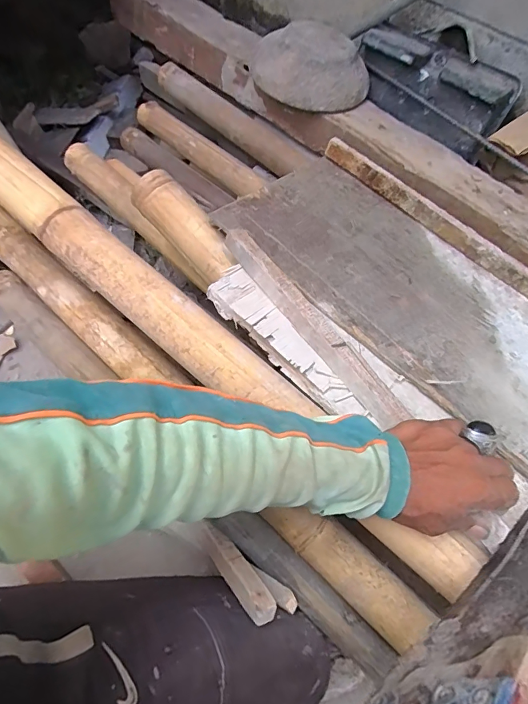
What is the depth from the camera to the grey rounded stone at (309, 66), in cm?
70.9
